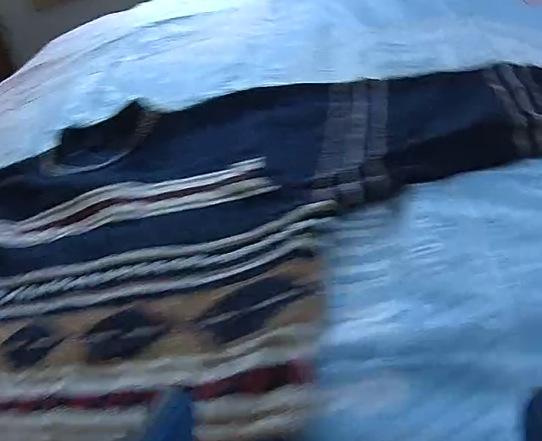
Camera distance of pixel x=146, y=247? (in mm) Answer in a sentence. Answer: Its depth is about 312 millimetres.
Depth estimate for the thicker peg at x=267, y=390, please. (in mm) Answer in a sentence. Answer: This image doesn't seem to have a thicker peg in it.
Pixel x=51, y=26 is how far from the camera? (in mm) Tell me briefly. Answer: Estimated at 2149 millimetres.
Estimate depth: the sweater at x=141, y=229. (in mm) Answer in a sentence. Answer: I'd estimate 330 millimetres.
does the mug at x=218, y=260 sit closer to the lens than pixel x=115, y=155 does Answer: I can't see the mug here.
